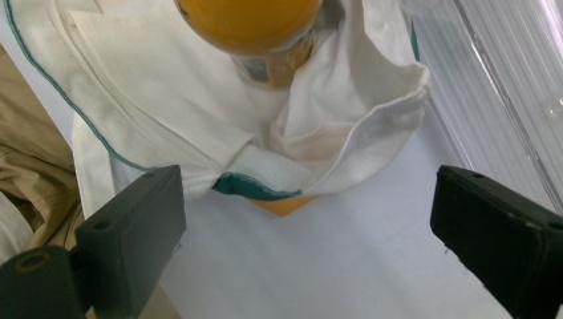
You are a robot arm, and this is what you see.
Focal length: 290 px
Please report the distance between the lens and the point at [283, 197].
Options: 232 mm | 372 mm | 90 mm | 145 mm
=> 145 mm
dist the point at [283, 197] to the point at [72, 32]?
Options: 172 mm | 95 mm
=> 172 mm
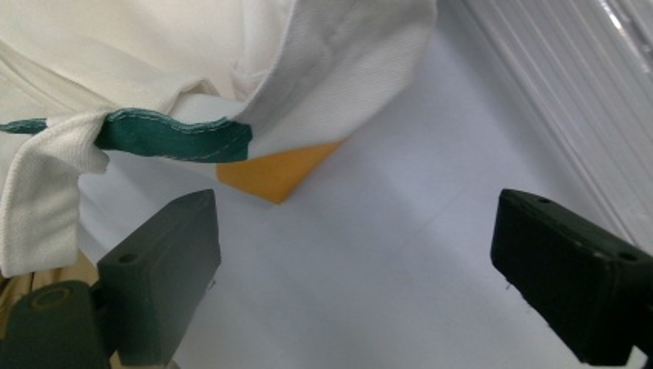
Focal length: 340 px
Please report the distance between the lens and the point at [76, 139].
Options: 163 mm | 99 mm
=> 99 mm
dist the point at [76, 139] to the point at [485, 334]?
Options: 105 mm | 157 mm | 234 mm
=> 234 mm
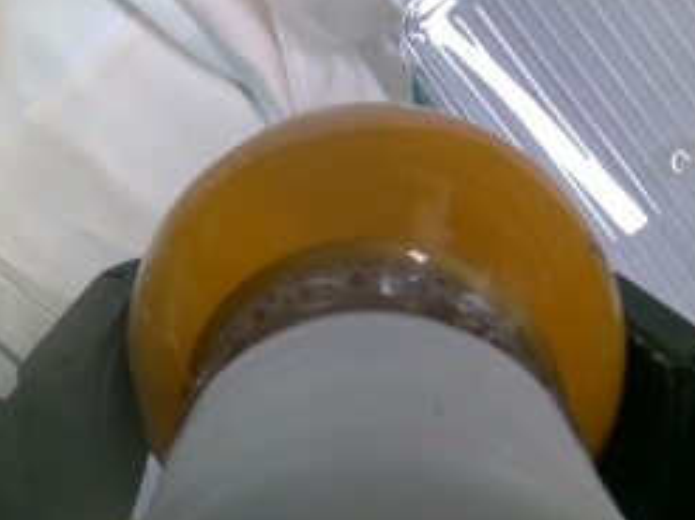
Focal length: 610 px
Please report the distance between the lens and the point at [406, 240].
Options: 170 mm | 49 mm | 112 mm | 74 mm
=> 74 mm
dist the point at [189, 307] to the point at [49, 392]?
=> 20 mm
